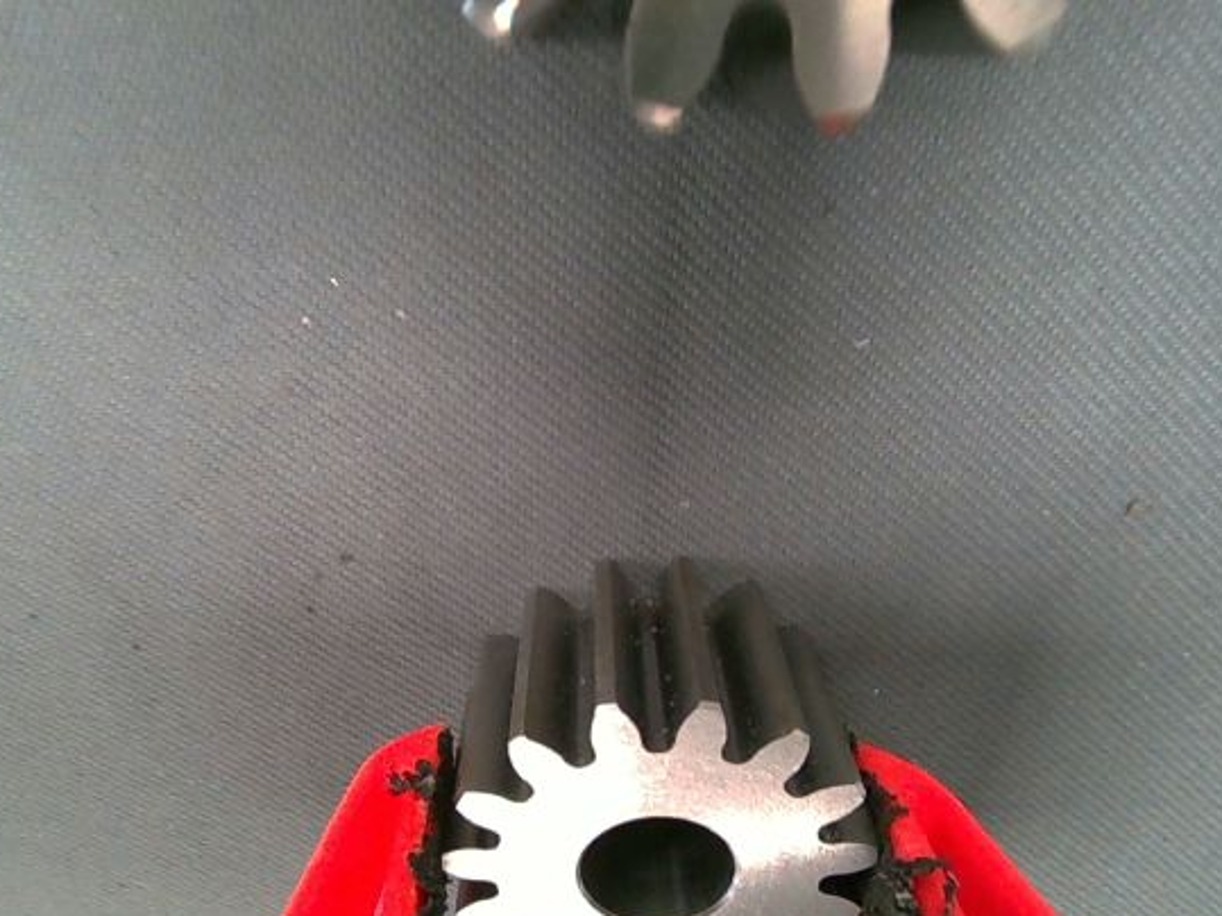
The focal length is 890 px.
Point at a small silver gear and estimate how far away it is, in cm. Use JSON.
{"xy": [654, 862], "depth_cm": 9.0}
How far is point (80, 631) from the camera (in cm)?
10.4
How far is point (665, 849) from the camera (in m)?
0.091
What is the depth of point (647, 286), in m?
0.083
